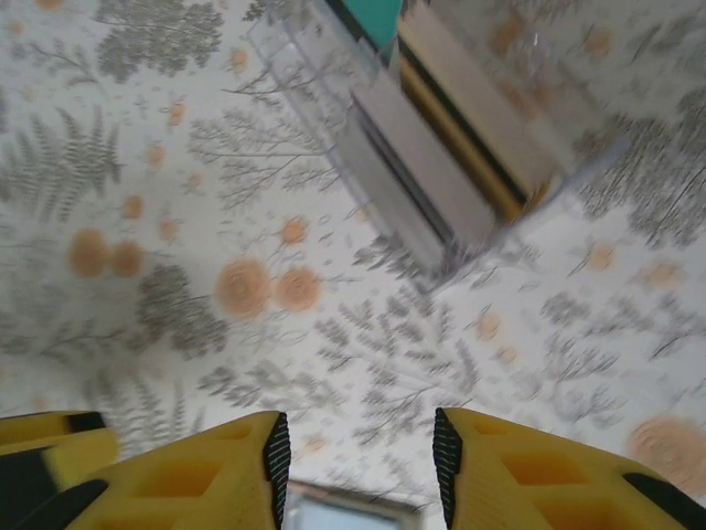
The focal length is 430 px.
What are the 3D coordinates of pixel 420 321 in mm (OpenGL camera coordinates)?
(38, -34, -255)

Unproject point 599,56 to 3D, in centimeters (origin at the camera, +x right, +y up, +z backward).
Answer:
(13.3, 11.3, -23.3)

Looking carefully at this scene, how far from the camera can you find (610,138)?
22.9 cm

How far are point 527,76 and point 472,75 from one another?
11.0 centimetres

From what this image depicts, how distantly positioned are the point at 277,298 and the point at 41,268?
0.734 feet

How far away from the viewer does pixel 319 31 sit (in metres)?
0.285

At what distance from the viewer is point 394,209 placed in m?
0.207

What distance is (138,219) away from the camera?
0.327 meters

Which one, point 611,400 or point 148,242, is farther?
point 148,242

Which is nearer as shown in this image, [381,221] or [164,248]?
[381,221]

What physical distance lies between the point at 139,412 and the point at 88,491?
293 mm

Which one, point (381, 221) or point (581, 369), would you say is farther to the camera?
point (381, 221)

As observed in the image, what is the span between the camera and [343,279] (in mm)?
272

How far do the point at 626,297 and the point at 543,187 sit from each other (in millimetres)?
116

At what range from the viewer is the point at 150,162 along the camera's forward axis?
0.326 metres

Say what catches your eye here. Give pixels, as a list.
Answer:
- clear slotted rack (425, 176)

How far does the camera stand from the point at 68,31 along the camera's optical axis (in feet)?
1.187

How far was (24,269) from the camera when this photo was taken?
36.3cm
